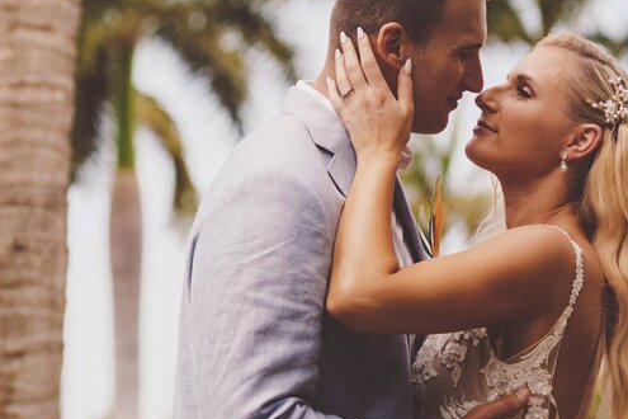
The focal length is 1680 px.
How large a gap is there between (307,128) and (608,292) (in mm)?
653

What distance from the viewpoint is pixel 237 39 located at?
22.7 metres

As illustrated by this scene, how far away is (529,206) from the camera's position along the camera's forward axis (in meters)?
3.25

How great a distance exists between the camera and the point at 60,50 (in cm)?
688

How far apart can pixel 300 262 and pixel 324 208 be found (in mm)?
134

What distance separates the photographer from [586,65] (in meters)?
3.29

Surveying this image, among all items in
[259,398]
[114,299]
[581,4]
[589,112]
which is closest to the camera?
[259,398]

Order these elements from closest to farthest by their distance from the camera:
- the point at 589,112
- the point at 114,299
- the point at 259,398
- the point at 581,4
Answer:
the point at 259,398 → the point at 589,112 → the point at 581,4 → the point at 114,299

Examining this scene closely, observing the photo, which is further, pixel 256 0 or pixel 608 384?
pixel 256 0

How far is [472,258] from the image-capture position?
2.86 m

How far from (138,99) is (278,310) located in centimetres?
2122

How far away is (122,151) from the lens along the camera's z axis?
2363 centimetres

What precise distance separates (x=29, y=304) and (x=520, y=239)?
4004mm

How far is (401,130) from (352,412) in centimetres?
50

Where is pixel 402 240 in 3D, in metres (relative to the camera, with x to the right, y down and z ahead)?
(0.16, 0.06, 3.08)

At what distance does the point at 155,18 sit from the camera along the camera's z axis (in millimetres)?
22522

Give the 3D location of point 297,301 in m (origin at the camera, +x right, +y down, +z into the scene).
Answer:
(-0.03, 0.15, 2.73)

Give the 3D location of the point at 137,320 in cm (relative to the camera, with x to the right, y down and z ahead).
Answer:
(-258, 163, 2461)

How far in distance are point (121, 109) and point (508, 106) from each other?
801 inches

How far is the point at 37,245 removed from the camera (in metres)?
6.65

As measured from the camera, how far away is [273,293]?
272cm

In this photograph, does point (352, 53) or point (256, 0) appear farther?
point (256, 0)
